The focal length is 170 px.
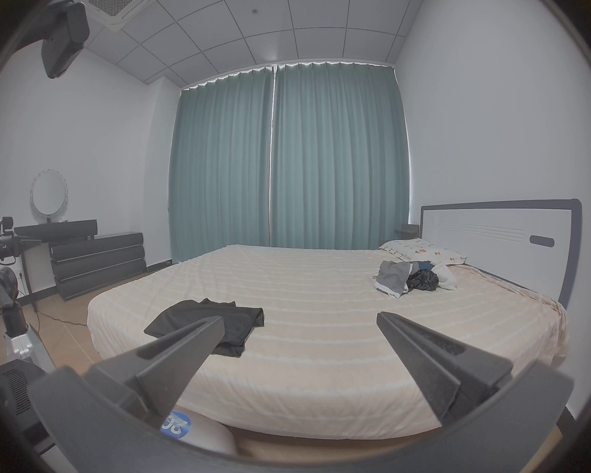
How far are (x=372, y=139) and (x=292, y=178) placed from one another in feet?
3.58

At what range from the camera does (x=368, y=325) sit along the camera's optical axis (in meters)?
0.47

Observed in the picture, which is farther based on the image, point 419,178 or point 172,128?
point 172,128

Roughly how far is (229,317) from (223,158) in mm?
2155

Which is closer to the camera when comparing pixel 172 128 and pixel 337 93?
pixel 337 93

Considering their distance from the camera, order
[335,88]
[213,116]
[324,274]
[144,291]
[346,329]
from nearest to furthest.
[346,329] → [144,291] → [324,274] → [335,88] → [213,116]

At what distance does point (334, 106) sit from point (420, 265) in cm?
203.5

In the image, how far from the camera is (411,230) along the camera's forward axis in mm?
1653

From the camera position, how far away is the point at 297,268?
1.06 meters

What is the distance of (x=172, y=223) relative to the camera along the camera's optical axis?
223.5 centimetres

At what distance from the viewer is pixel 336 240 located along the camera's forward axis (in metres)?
1.98

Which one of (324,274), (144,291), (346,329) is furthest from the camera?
(324,274)

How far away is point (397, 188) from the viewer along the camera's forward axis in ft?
5.91

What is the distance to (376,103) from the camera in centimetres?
167.0

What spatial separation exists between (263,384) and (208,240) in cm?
225.8

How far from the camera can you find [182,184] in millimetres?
2140

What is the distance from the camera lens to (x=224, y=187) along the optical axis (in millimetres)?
2080

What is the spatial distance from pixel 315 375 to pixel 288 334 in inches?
6.11

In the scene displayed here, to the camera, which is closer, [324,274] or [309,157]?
[324,274]

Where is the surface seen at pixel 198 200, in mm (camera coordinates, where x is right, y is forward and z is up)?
(-1352, 2148, 491)

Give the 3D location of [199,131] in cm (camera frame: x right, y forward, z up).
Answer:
(-139.2, 201.2, 151.4)

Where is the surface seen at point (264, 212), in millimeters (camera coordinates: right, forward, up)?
(-383, 2049, 294)

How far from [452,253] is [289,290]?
46.90 inches
